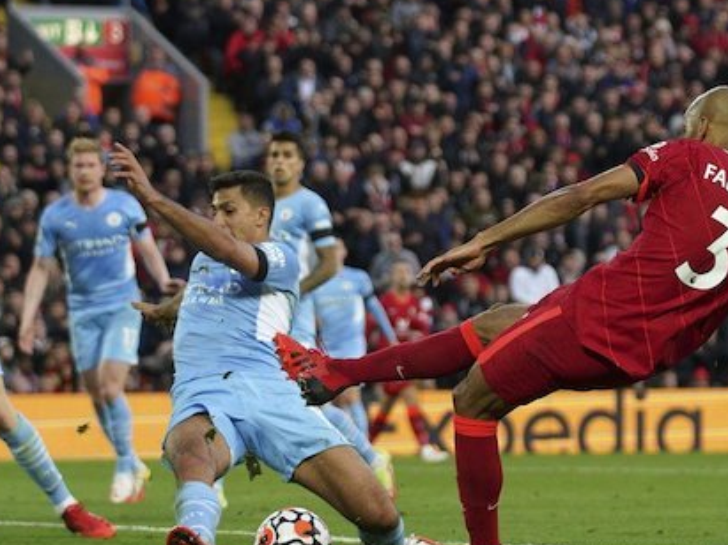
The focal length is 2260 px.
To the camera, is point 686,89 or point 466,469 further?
point 686,89

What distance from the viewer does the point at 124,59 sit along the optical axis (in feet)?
98.9

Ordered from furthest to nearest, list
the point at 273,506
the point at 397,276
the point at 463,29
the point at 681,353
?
the point at 463,29, the point at 397,276, the point at 273,506, the point at 681,353

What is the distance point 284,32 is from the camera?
29720mm

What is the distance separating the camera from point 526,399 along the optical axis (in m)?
9.54

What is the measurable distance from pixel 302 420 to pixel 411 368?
2.72 ft

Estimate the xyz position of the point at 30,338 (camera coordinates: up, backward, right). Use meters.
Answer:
(-0.45, -15.33, -2.26)

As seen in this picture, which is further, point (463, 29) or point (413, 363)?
point (463, 29)

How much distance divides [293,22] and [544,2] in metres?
4.69

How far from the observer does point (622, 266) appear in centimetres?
934

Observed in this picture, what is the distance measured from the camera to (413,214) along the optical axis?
27.4m

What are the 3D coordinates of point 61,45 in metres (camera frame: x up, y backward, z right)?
(2.96, -29.47, -3.95)

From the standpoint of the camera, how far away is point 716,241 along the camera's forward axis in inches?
364

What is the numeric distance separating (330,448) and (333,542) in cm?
202

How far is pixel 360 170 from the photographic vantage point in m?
28.1

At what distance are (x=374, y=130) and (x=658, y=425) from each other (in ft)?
18.7

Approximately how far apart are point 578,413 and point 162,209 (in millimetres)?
16650

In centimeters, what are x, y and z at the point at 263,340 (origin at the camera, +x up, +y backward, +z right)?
(-32, -1050, -47)

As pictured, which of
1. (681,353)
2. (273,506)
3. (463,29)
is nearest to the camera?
(681,353)

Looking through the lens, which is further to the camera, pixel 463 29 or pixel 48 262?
pixel 463 29

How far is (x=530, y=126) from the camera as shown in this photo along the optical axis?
30.2 m

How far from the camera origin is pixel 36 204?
24.8 metres

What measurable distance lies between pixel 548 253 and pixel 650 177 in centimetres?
1925
